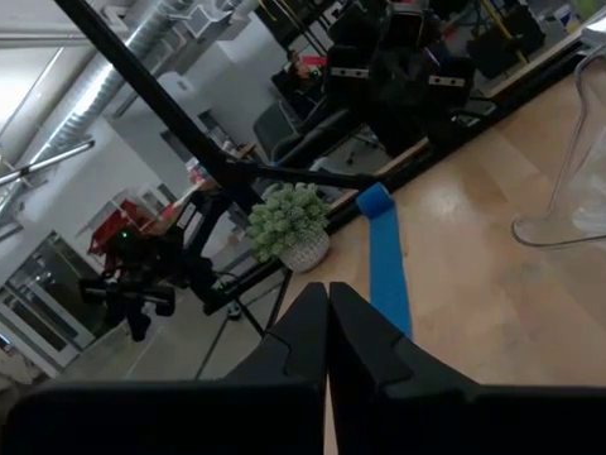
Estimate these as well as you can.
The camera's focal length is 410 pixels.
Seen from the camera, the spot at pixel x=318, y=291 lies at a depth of 9.8 centimetres.
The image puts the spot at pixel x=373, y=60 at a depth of 52.6 centimetres.
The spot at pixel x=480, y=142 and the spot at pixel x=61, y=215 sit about 560.3 centimetres from each other.
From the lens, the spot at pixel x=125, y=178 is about 521.0 centimetres away.
